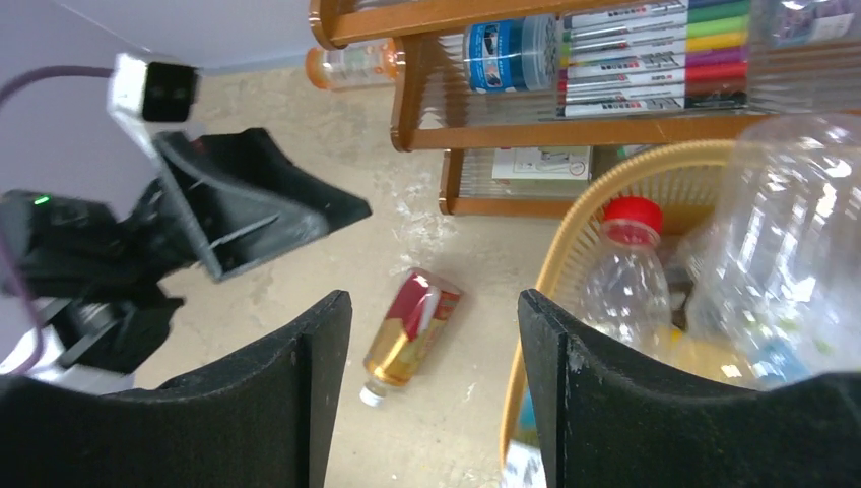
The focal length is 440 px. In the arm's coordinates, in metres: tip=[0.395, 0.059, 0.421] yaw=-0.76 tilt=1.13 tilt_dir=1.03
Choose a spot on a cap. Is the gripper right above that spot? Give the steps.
Cap: at (635, 208)
Going straight down, the gripper lands at: (582, 322)
Error right in the picture ~ 0.066 m
Error up in the picture ~ 0.056 m
Picture right, in the arm's axes = (cos(yaw), sin(yaw)) = (cos(-0.76), sin(-0.76)) = (0.725, -0.689)
Picture up, in the arm's axes = (-sin(yaw), cos(yaw)) = (0.689, 0.725)
Move = error right * picture right + error up * picture up = 0.066 * (0.725, -0.689) + 0.056 * (0.689, 0.725) = (0.086, -0.005) m
Target = tip + move = (0.395, 0.059) + (0.086, -0.005) = (0.481, 0.054) m
Length of the move = sqrt(0.086**2 + (-0.005)**2) = 0.086 m
Lined up (within 0.02 m)? 0.086 >= 0.02, so no
